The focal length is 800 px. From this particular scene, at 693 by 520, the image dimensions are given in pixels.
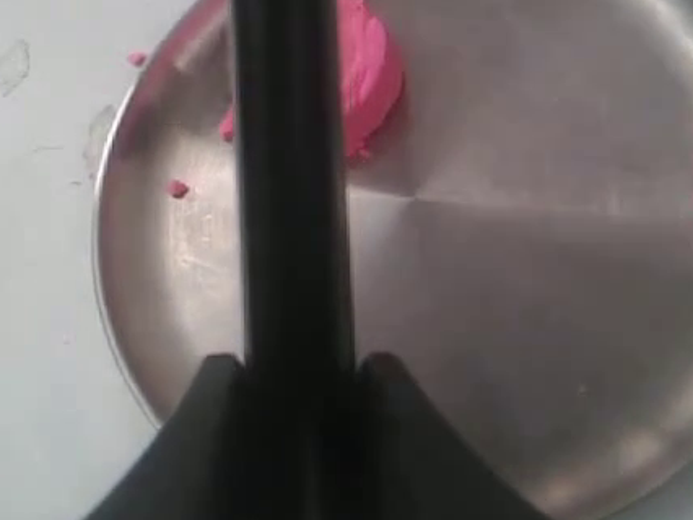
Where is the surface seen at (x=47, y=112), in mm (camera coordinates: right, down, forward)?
(-157, -78, 412)

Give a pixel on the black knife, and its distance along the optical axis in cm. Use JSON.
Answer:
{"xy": [290, 134], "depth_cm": 11.2}

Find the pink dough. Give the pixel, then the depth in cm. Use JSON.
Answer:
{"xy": [363, 70], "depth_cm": 32.2}

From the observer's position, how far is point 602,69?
0.33 metres

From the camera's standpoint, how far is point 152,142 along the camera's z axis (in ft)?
1.20

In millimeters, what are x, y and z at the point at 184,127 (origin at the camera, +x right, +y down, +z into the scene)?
(-75, -62, 368)

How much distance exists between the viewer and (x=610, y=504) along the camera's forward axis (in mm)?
270

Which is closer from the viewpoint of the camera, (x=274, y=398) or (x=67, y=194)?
(x=274, y=398)

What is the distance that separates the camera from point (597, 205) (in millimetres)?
309

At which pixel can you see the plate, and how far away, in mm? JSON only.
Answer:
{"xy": [610, 377], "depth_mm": 286}

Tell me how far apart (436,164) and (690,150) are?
0.303ft

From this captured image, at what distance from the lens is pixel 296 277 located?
0.11 m

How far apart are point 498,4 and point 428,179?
85 millimetres

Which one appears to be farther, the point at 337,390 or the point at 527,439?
the point at 527,439

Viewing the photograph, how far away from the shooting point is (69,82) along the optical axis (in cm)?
41.7

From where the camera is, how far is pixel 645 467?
274 millimetres

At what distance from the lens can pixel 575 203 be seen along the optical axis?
31.1 cm

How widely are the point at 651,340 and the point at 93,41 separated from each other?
314mm

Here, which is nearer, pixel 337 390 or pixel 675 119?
pixel 337 390
